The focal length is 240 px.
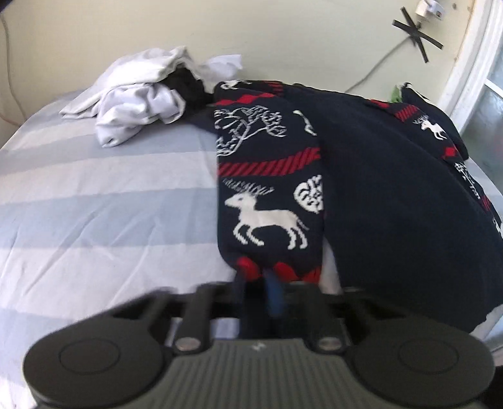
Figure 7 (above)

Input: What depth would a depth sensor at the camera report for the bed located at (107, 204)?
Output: about 20 centimetres
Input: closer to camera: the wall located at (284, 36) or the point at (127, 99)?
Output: the point at (127, 99)
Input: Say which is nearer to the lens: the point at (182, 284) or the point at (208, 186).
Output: the point at (182, 284)
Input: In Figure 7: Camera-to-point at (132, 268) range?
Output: about 16 centimetres
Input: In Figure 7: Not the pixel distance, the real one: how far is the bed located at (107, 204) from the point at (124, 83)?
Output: about 16 centimetres
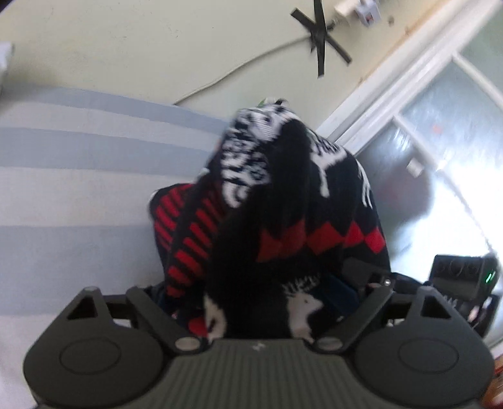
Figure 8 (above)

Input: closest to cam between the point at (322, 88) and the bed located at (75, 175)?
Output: the bed located at (75, 175)
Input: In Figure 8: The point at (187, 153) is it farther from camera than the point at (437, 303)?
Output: yes
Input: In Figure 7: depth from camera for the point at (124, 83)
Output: about 24 centimetres
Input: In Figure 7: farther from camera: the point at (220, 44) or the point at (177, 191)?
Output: the point at (220, 44)
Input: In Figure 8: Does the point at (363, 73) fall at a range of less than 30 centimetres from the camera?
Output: no
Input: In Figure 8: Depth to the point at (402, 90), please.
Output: about 50 centimetres
